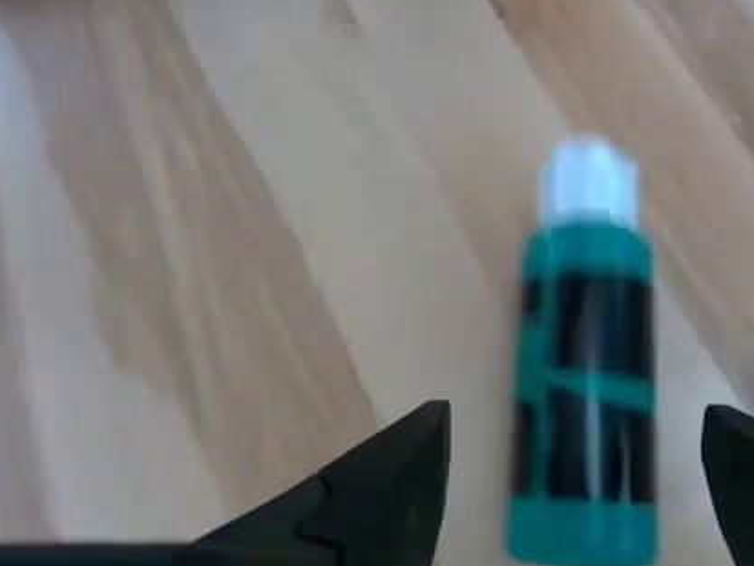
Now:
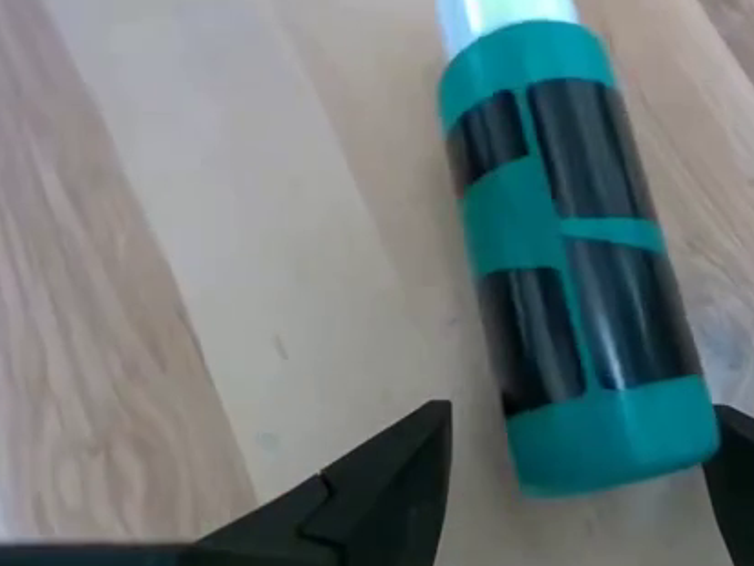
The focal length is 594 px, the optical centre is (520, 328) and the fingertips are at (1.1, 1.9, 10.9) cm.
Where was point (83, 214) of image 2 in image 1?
[265, 270]
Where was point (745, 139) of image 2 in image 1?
out of view
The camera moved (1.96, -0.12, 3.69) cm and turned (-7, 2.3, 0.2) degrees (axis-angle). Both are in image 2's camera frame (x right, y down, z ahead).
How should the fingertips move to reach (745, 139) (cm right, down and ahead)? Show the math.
Match in image 1: out of view, so can't triangulate
Depth: about 12.6 cm
Right of the camera = (x - centre x) * depth / focal length = (745 - 520) * 12.6 / 594 = 4.8 cm
Down from the camera = (y - centre y) * depth / focal length = (139 - 328) * 12.6 / 594 = -4.0 cm
Offset = (right, down, depth) - fingertips = (4.8, -4.0, 12.6) - (1.1, 1.9, 10.9) = (3.7, -5.9, 1.7) cm
If I closed now, would that point be between the fingertips? no
